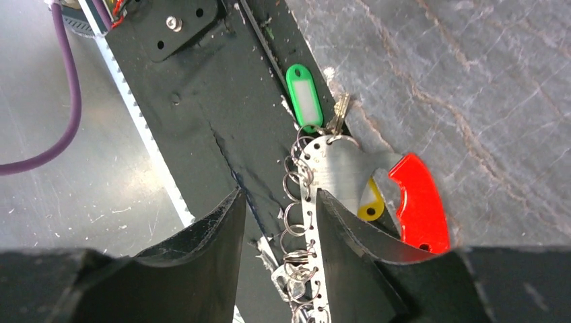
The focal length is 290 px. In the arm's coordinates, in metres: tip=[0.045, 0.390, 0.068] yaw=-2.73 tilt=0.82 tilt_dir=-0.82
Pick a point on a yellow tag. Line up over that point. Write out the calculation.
Yellow tag: pixel (369, 205)
Spot straight below the gripper: (305, 180)
Error right in the picture ≈ 0.040 m
Error up in the picture ≈ -0.018 m
Picture right, in the arm's axes = (cos(yaw), sin(yaw)) = (cos(-2.73), sin(-2.73)) = (-0.916, -0.400)
Picture up, in the arm's axes = (-sin(yaw), cos(yaw)) = (0.400, -0.916)
Move = error right * picture right + error up * picture up = 0.040 * (-0.916, -0.400) + (-0.018) * (0.400, -0.916) = (-0.044, 0.000) m
New position = tip + move = (0.045, 0.390) + (-0.044, 0.000) = (0.001, 0.390) m
Distance to move = sqrt((-0.044)^2 + 0.000^2) = 0.044 m
Lined up before moving (within 0.02 m)? 0.044 >= 0.02, so no
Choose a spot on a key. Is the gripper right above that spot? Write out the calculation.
Key: pixel (340, 111)
Spot straight below the gripper: (305, 180)
Error right in the picture ≈ 0.021 m
Error up in the picture ≈ 0.045 m
Picture right, in the arm's axes = (cos(yaw), sin(yaw)) = (cos(-2.73), sin(-2.73)) = (-0.916, -0.400)
Picture up, in the arm's axes = (-sin(yaw), cos(yaw)) = (0.400, -0.916)
Move = error right * picture right + error up * picture up = 0.021 * (-0.916, -0.400) + 0.045 * (0.400, -0.916) = (-0.001, -0.050) m
New position = tip + move = (0.045, 0.390) + (-0.001, -0.050) = (0.044, 0.340) m
Distance to move = sqrt((-0.001)^2 + (-0.050)^2) = 0.050 m
Lined up (within 0.02 m)? 0.050 >= 0.02, so no
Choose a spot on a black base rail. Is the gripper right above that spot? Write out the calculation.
Black base rail: pixel (202, 101)
Spot straight below the gripper: (305, 180)
Error right in the picture ≈ -0.081 m
Error up in the picture ≈ 0.055 m
Picture right, in the arm's axes = (cos(yaw), sin(yaw)) = (cos(-2.73), sin(-2.73)) = (-0.916, -0.400)
Picture up, in the arm's axes = (-sin(yaw), cos(yaw)) = (0.400, -0.916)
Move = error right * picture right + error up * picture up = -0.081 * (-0.916, -0.400) + 0.055 * (0.400, -0.916) = (0.096, -0.018) m
New position = tip + move = (0.045, 0.390) + (0.096, -0.018) = (0.141, 0.372) m
Distance to move = sqrt(0.096^2 + (-0.018)^2) = 0.098 m
Lined up (within 0.02 m)? 0.098 >= 0.02, so no
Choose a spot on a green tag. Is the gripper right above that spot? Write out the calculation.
Green tag: pixel (304, 101)
Spot straight below the gripper: (305, 180)
Error right in the picture ≈ -0.003 m
Error up in the picture ≈ 0.053 m
Picture right, in the arm's axes = (cos(yaw), sin(yaw)) = (cos(-2.73), sin(-2.73)) = (-0.916, -0.400)
Picture up, in the arm's axes = (-sin(yaw), cos(yaw)) = (0.400, -0.916)
Move = error right * picture right + error up * picture up = -0.003 * (-0.916, -0.400) + 0.053 * (0.400, -0.916) = (0.024, -0.047) m
New position = tip + move = (0.045, 0.390) + (0.024, -0.047) = (0.069, 0.343) m
Distance to move = sqrt(0.024^2 + (-0.047)^2) = 0.053 m
Lined up (within 0.02 m)? 0.053 >= 0.02, so no
